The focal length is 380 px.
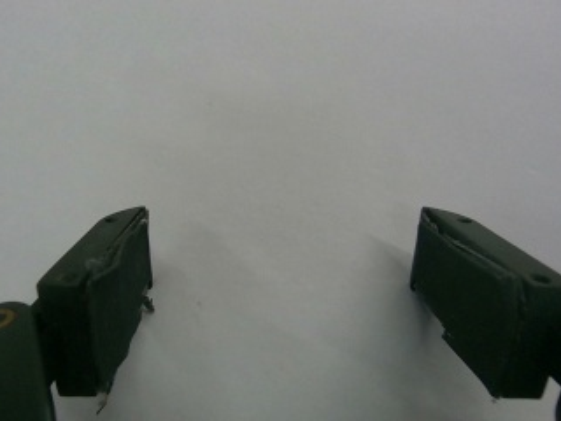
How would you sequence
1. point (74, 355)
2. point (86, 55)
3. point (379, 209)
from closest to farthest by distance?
point (74, 355) → point (379, 209) → point (86, 55)

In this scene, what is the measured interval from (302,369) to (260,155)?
6.8cm

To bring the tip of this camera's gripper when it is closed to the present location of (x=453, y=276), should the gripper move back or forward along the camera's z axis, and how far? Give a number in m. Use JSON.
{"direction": "back", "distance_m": 0.033}

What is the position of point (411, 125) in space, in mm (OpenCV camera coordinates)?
(47, -31, 141)

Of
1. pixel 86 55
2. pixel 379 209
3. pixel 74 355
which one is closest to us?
pixel 74 355

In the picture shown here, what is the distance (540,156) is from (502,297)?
0.096m

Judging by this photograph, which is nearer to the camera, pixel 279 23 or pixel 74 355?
pixel 74 355

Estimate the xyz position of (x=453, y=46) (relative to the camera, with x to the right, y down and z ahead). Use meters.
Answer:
(0.072, -0.069, 0.165)

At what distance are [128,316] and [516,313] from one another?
0.070 meters

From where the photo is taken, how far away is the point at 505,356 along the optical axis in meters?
0.067

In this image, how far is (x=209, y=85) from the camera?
14.3 cm

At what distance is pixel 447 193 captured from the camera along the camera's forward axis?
5.04 inches

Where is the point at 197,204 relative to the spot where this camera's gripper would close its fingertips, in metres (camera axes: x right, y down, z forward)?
(-0.026, -0.008, 0.005)

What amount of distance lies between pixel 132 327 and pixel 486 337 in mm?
67

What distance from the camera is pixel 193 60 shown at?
14.9 cm

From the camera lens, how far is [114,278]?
68 millimetres

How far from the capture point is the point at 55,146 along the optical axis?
124 millimetres

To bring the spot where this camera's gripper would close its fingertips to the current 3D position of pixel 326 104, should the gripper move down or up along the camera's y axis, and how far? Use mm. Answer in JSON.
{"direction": "up", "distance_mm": 46}

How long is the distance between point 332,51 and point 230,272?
10.2 cm

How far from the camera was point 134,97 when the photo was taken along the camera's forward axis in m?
0.137

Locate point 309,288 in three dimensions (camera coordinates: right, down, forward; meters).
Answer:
(0.008, 0.022, 0.108)

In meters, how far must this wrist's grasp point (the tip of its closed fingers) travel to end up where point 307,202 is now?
0.015

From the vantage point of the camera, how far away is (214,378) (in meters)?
0.094

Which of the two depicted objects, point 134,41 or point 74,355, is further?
point 134,41

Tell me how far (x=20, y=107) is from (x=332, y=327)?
0.131 m

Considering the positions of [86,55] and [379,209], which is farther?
[86,55]

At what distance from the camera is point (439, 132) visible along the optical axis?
141mm
